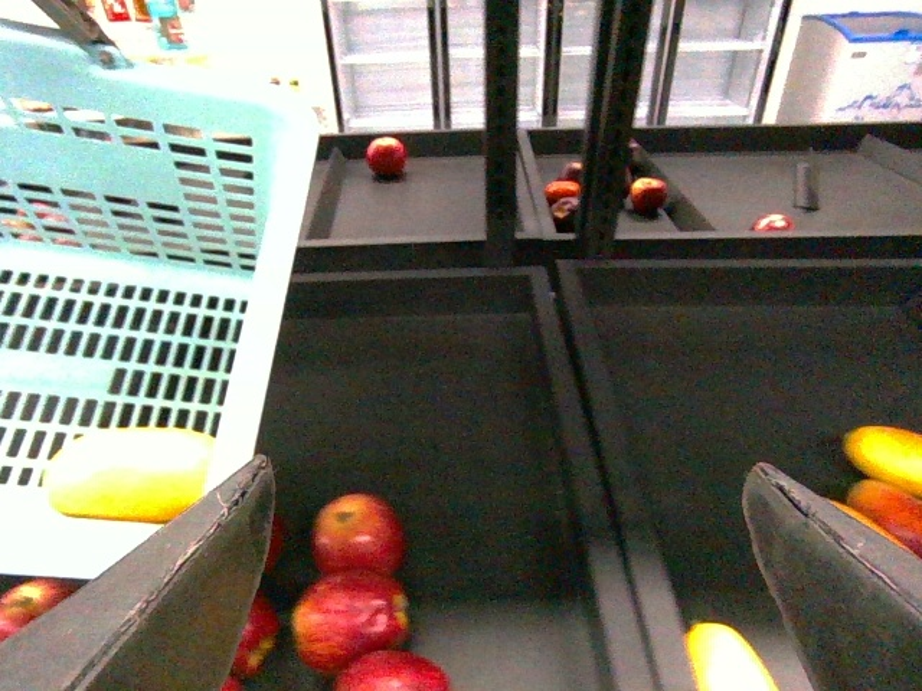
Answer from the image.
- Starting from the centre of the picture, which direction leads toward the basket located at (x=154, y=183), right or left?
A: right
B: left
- B
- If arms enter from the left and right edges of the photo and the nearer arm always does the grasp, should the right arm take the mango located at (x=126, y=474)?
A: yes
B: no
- B
